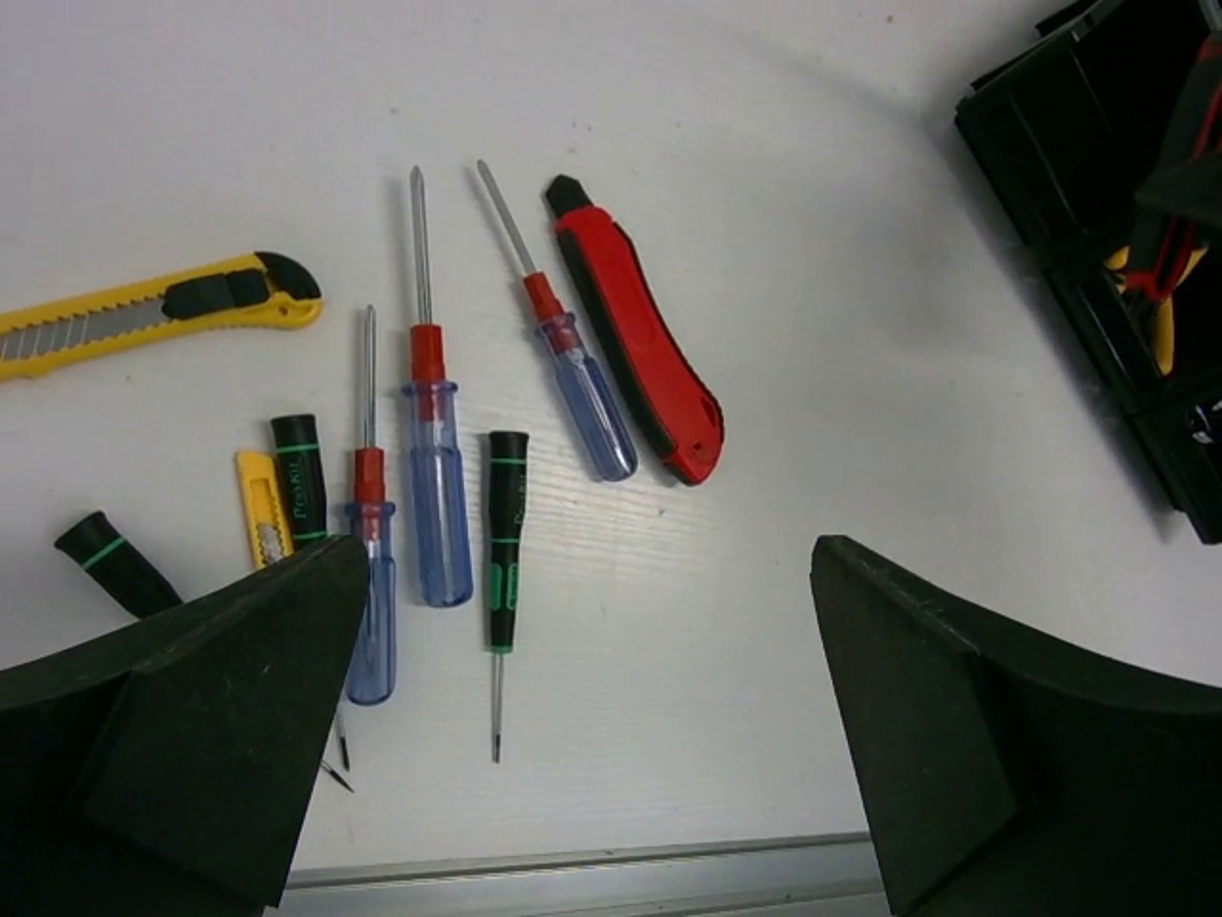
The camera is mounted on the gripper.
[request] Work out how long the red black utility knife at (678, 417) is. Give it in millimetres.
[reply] 155 mm
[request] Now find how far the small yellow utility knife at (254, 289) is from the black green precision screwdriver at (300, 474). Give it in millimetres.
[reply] 73 mm
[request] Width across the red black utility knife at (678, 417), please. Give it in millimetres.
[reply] 31 mm
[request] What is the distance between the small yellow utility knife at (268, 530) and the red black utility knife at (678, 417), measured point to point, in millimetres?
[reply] 179 mm
